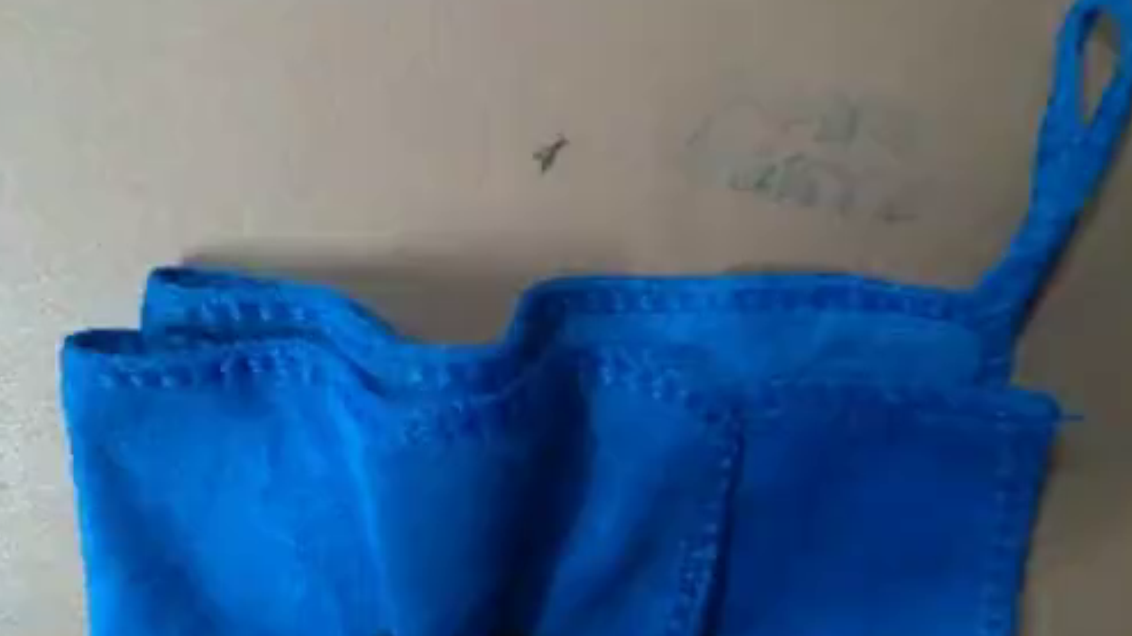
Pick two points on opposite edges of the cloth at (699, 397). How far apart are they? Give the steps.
Actual size ≈ 14.5 cm
Endpoints: (142, 307), (1044, 454)
Size in the image = √((1044 - 142)² + (454 - 307)²) = 914 px
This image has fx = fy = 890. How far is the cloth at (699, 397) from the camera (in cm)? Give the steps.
Depth = focal length · actual size / size in the image = 890 · 14.5 / 914 = 14.1 cm
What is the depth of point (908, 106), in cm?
13.4
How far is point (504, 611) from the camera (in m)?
0.144
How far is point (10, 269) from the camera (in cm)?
14.2
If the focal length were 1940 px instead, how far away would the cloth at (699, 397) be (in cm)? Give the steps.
Depth = focal length · actual size / size in the image = 1940 · 14.5 / 914 = 30.8 cm
